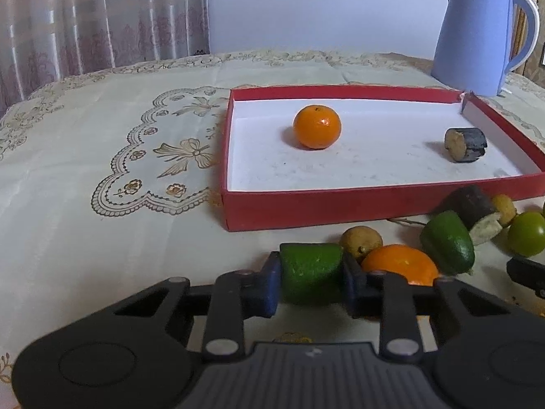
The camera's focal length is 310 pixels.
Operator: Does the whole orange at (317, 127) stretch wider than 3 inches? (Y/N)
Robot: N
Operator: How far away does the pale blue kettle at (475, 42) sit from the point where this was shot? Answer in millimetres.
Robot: I'd say 469 millimetres.
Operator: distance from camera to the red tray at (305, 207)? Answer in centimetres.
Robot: Its depth is about 19.7 centimetres.
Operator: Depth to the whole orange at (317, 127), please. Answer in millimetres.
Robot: I'd estimate 272 millimetres.
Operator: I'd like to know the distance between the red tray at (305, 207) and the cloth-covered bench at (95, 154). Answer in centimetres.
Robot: approx 24.5 centimetres
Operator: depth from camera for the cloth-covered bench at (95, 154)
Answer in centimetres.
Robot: Roughly 26.9 centimetres.
